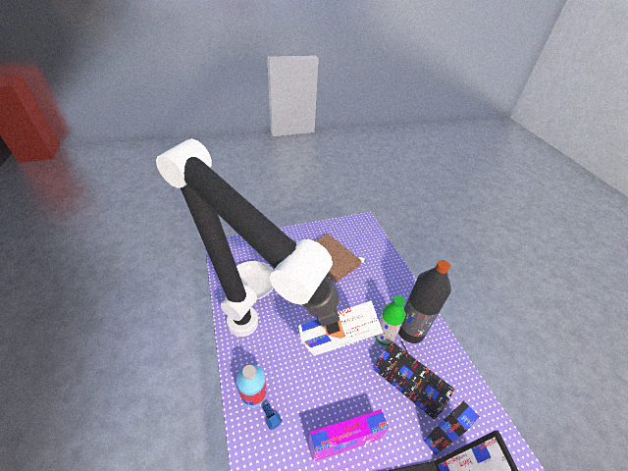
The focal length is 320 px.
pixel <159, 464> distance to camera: 139.6 centimetres
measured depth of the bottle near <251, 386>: 75.5 centimetres
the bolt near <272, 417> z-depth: 78.0 centimetres
